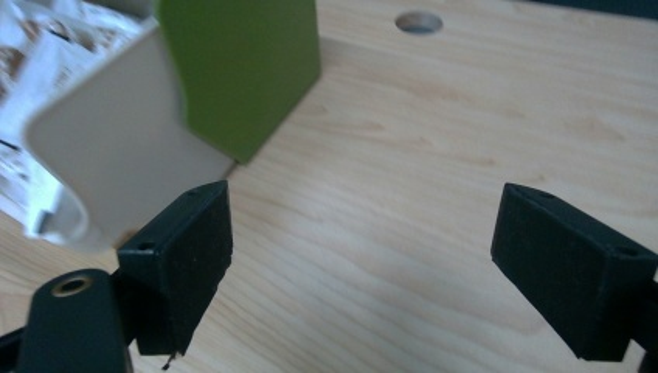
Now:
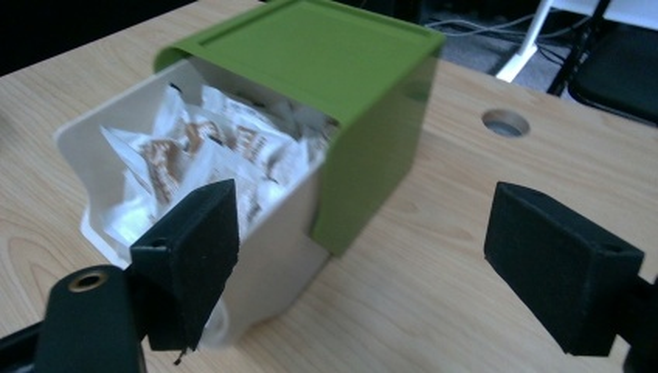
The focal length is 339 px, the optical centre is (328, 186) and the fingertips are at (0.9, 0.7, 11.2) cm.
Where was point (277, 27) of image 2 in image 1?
out of view
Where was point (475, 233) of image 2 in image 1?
[386, 123]
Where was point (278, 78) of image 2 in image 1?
out of view
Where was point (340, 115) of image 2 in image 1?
out of view
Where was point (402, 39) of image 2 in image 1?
out of view
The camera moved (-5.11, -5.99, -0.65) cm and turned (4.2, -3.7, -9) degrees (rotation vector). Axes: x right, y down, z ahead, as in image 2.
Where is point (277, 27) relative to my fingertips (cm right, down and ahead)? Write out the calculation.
Match in image 1: out of view, so can't triangulate
Depth ≈ 24.2 cm
Right of the camera = (x − centre x) × depth / focal length = (277 − 328) × 24.2 / 339 = -3.6 cm
Down from the camera = (y − centre y) × depth / focal length = (27 − 186) × 24.2 / 339 = -11.4 cm
Offset = (right, down, depth) − fingertips = (-3.6, -11.4, 24.2) − (0.9, 0.7, 11.2) = (-4.5, -12.1, 13.0) cm
Between the fingers? no
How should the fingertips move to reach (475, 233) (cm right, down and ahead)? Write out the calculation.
Match in image 1: (386, 123)
Lens distortion: small
Without the rotation = (386, 123) rotated by (-4.2, 3.7, 9) degrees = (415, 159)
Parallax in y = 159 − 233 = -74 px
Pixels from centre = 159 − 186 = -27 px
Depth = (focal length × move down − pixels from centre × move ahead) / parallax = (339 × (-5.99) − (-27) × (-0.65)) / (-74) = (-2030.61 − 17.55) / (-74) = -2048.16 / (-74) = 27.7 cm
Right of the camera = (x − centre x) × depth / focal length = (475 − 328) × 27.7 / 339 = 12.0 cm
Down from the camera = (y − centre y) × depth / focal length = (233 − 186) × 27.7 / 339 = 3.8 cm
Offset = (right, down, depth) − fingertips = (12.0, 3.8, 27.7) − (0.9, 0.7, 11.2) = (11.1, 3.1, 16.5) cm
Between the fingers? no
